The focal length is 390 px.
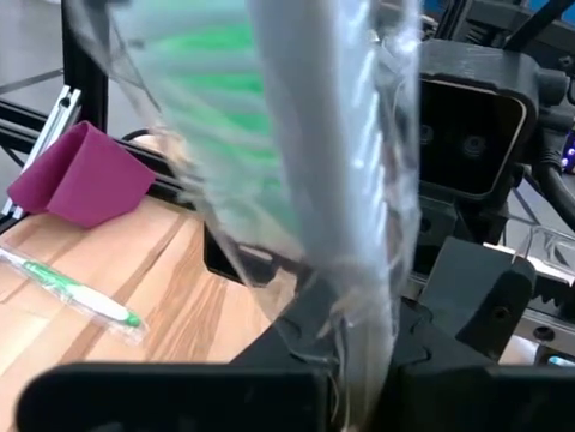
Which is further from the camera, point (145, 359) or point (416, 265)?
point (145, 359)

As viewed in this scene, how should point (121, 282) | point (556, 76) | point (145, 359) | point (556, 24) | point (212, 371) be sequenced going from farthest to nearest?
1. point (121, 282)
2. point (145, 359)
3. point (556, 24)
4. point (556, 76)
5. point (212, 371)

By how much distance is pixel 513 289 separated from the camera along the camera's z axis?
11.4cm

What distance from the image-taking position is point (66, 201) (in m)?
0.39

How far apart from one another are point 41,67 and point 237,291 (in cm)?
289.3

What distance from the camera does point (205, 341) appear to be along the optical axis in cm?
34.9

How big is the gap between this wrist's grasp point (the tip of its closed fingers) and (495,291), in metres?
0.05

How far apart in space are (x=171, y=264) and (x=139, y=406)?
1.290 feet

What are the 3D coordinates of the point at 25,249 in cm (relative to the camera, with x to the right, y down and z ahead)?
(-24.9, 3.1, 37.7)

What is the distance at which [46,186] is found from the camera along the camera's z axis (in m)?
0.40

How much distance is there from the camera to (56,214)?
1.276 ft

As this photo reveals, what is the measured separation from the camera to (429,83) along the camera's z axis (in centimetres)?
13.0

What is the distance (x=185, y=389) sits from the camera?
0.117 feet

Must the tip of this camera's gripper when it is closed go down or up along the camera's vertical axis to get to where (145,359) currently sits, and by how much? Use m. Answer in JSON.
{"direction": "down", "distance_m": 0.098}

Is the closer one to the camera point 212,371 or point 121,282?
point 212,371

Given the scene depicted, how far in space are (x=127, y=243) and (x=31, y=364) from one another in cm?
15.1

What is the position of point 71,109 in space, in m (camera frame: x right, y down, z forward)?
(-0.236, -0.116, 0.432)

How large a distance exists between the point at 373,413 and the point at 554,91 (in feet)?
0.40

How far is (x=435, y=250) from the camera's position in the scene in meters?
0.14

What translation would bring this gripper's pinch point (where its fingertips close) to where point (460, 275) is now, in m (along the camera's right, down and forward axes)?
(0.039, -0.001, 0.010)

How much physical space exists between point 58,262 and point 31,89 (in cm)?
252.6

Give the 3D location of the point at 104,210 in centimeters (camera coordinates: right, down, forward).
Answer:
(-19.7, -0.6, 42.6)

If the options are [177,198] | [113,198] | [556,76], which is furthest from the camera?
[177,198]

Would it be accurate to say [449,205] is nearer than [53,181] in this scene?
Yes

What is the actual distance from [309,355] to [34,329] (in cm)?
33.4

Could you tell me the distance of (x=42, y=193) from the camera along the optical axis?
1.305 ft

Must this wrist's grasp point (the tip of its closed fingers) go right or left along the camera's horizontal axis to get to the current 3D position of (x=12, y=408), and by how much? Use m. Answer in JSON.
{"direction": "left", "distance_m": 0.200}
